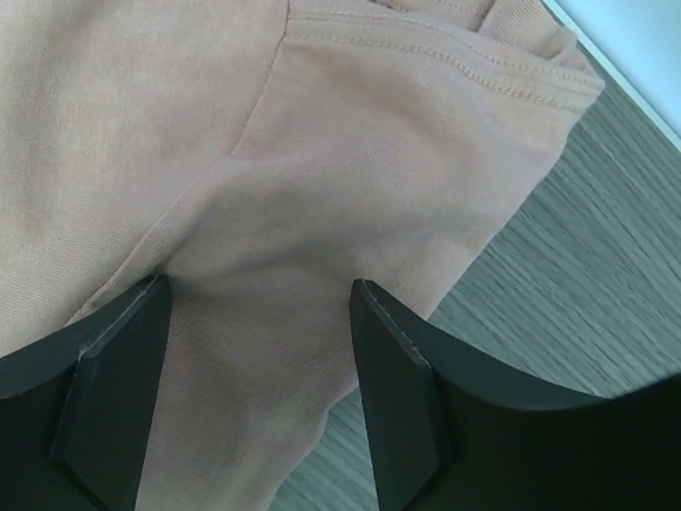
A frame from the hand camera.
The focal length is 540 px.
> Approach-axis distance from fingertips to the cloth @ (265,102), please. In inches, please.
1.6 in
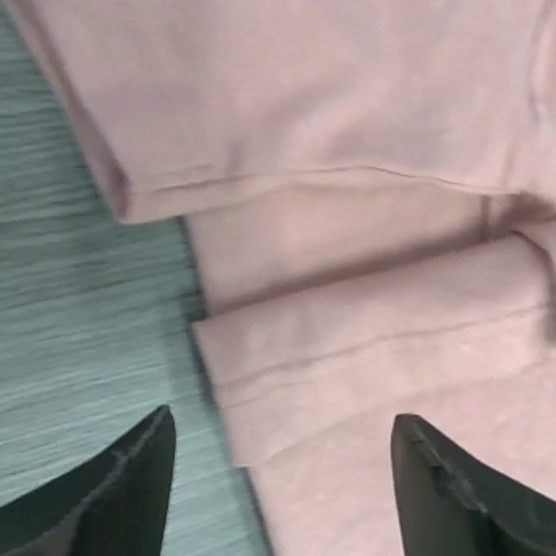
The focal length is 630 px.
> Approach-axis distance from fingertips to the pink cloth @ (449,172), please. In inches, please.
3.3 in
